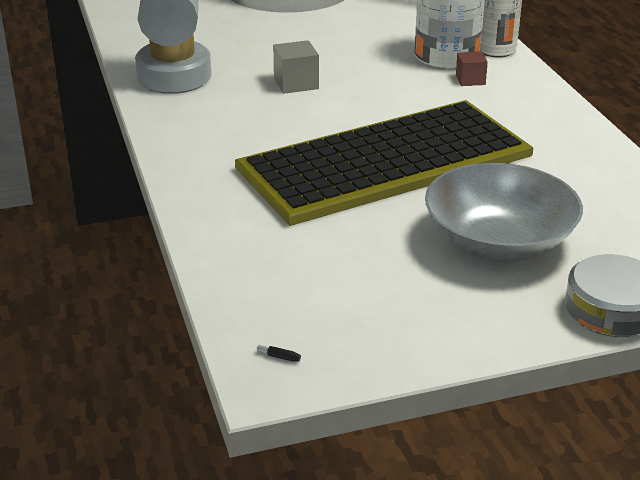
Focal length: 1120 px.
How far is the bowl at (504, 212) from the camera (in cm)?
106.1
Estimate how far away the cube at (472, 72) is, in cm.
139.2
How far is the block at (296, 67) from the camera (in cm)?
141.7
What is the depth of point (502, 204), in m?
1.14
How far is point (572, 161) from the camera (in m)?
1.23
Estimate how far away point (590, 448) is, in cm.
219.7
